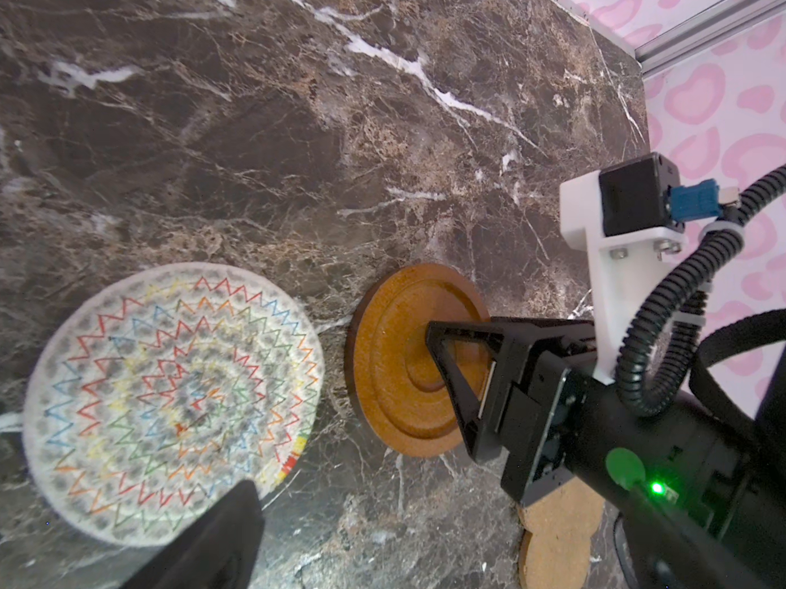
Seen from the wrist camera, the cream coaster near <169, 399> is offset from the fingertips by 10.7 cm left.
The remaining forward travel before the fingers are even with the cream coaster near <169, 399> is 5.8 cm.
